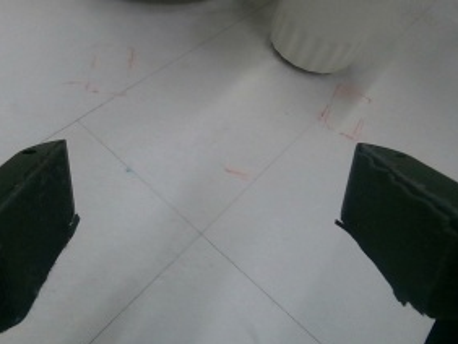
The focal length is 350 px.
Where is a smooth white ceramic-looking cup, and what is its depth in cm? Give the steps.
Position in the image: (322, 28)
Edges: (272, 36), (369, 36)
Apparent size = 369 - 272 = 97 px
Real size: about 5.9 cm
Depth = focal length * real size / apparent size = 350 * 5.9 / 97 = 21.3 cm
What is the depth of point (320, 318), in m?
0.16
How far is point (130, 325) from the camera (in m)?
0.14
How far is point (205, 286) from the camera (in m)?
0.16
